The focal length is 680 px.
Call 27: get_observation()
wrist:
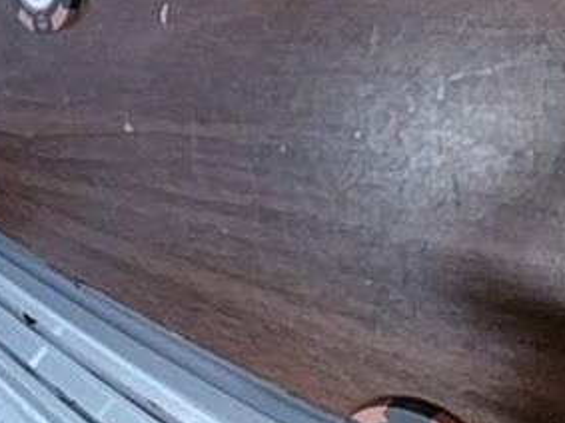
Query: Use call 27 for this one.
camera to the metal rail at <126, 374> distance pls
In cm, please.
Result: 20.3 cm
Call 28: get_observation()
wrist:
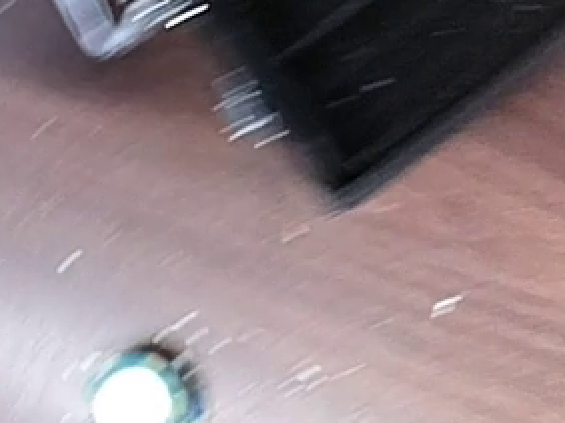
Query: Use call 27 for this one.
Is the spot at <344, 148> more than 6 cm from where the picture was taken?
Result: yes
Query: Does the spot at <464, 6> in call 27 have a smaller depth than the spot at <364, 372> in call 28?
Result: yes
